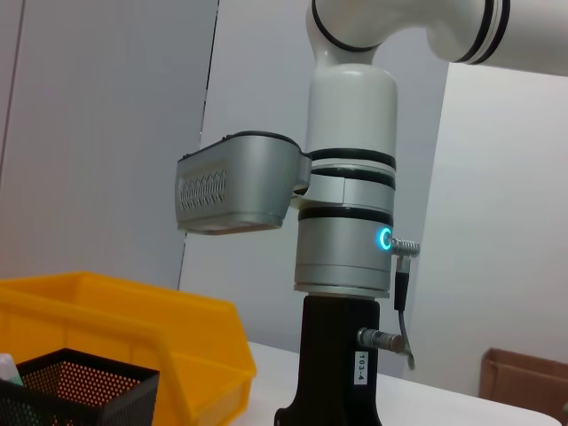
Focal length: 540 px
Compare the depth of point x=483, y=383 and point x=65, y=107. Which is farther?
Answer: point x=483, y=383
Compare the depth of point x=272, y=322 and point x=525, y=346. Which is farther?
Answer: point x=525, y=346
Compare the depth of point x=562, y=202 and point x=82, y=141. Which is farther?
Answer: point x=562, y=202
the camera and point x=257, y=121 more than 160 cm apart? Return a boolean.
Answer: false
